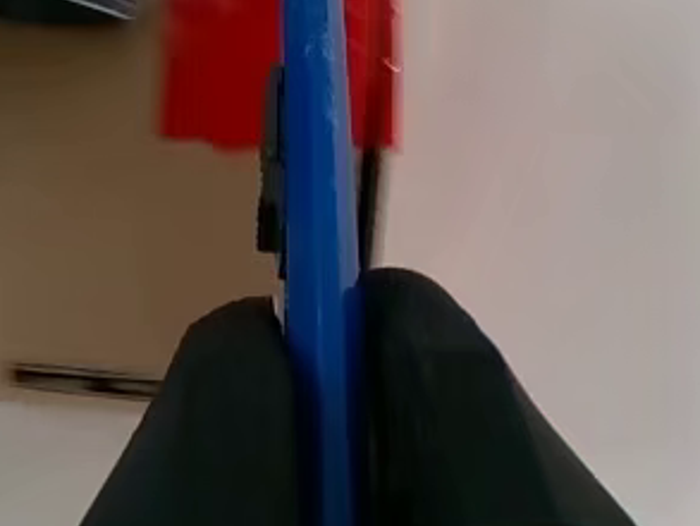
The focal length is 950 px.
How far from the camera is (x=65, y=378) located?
160mm

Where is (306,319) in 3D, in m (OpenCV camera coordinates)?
(-0.004, 0.004, 0.077)

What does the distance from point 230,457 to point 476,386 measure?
1.9 centimetres

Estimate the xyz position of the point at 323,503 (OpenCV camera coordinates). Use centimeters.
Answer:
(-0.2, 1.7, 6.8)

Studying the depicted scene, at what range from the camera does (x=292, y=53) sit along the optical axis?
90 mm

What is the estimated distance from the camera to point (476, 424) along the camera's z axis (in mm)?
67

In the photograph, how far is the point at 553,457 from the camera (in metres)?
0.066

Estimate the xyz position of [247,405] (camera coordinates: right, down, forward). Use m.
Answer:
(-0.008, 0.010, 0.068)

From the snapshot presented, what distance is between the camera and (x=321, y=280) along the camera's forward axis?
78 millimetres

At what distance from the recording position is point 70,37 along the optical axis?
0.172 meters

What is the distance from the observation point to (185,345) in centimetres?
7.7

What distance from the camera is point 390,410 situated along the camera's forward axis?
0.070 meters

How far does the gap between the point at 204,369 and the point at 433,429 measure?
0.71 inches

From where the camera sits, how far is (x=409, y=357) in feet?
0.241
